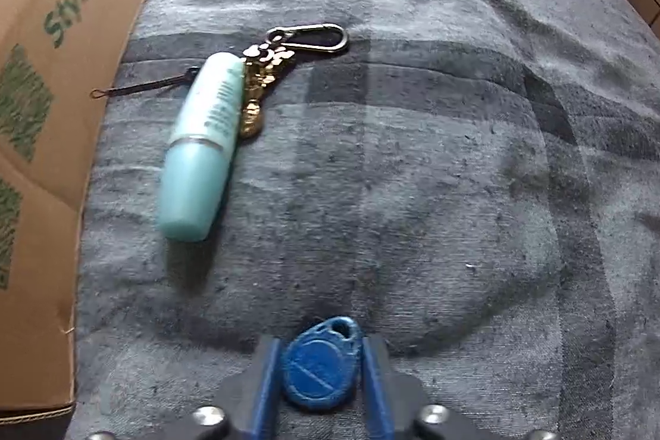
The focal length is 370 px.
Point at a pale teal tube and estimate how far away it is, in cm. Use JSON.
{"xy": [200, 149], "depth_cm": 12.5}
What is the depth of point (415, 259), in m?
0.129
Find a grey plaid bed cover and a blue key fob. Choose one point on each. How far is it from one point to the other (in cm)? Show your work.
Grey plaid bed cover: at (507, 172), depth ≈ 14.2 cm
Blue key fob: at (321, 363), depth ≈ 11.2 cm
Gap in the image plane ≈ 10.7 cm
Depth gap = 14.2 − 11.2 = 3.0 cm
Distance = √(gap in the image plane² + depth gap²) = √(10.7² + 3.0²) = 11.1 cm
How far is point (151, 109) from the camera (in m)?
0.152
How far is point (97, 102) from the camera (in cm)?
14.1
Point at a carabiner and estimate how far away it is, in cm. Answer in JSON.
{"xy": [296, 44], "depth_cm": 17.0}
